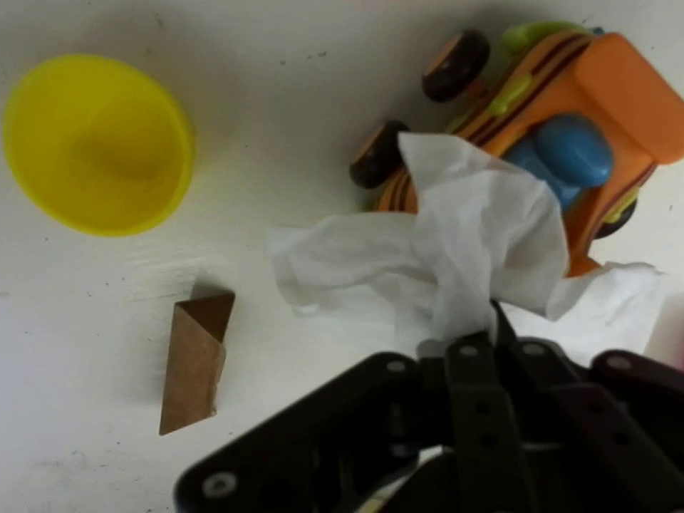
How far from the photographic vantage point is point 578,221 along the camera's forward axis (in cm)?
17.3

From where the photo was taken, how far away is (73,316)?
0.24 meters

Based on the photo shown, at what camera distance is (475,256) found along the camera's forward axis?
5.51 inches

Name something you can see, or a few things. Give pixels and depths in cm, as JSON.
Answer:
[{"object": "toy car", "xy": [547, 92], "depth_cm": 16.3}, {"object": "paper towel", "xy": [467, 257], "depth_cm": 14.0}]

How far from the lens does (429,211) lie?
5.59 inches

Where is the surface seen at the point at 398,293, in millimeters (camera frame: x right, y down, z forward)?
(17, 11, 156)

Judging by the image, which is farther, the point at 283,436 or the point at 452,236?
the point at 452,236

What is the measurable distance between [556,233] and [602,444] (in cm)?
7.4

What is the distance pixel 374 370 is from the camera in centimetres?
11.7

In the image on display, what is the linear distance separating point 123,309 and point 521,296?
179 mm

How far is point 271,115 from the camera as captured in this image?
0.21m

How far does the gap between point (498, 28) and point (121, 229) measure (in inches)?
6.39

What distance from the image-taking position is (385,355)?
0.12m

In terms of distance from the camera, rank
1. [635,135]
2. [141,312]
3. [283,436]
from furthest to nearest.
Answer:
[141,312] > [635,135] > [283,436]

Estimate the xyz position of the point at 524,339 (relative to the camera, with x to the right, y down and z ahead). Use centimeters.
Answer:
(4.6, 2.1, 13.0)

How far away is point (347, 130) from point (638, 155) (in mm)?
109

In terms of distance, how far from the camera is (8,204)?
22.5 cm

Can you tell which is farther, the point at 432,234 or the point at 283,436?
the point at 432,234
